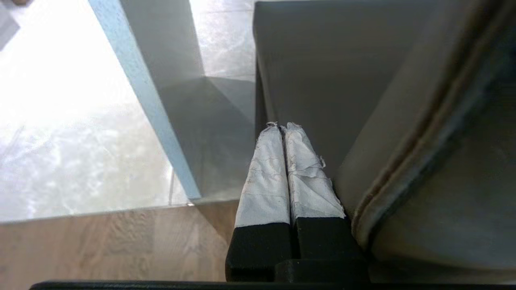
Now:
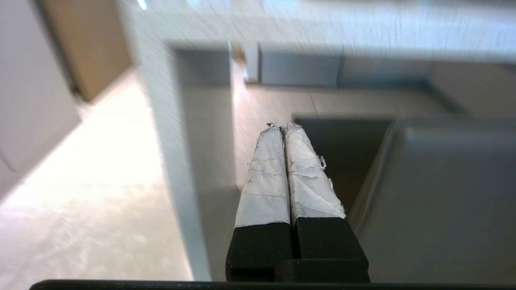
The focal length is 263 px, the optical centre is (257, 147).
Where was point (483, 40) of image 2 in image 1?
out of view
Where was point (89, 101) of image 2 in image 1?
[24, 4]
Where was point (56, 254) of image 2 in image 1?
[26, 154]
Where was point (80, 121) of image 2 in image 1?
[17, 25]
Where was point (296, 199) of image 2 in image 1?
on the gripper
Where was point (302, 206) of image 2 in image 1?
on the gripper
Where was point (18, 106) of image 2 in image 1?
out of view
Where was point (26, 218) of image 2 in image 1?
out of view
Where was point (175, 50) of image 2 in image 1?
out of view
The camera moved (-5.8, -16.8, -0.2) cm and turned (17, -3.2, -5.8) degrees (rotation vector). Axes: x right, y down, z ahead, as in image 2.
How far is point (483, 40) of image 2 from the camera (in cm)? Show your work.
In image 1: out of view, so can't triangulate
Depth by eye ≈ 27.3 cm
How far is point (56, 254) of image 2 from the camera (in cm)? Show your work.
In image 1: (26, 154)
Lens distortion: small
Without the rotation = (26, 154) rotated by (-17, 3.2, 5.8) degrees = (39, 209)
Disparity in y = 209 - 254 = -45 px
Pixels from centre = 209 - 147 = 62 px
Depth = (focal length * move down - pixels from centre * move ahead) / disparity = (263 * (-16.8) - 62 * (-0.2)) / (-45) = (-4418.4 - (-12.4)) / (-45) = -4406 / (-45) = 97.9 cm
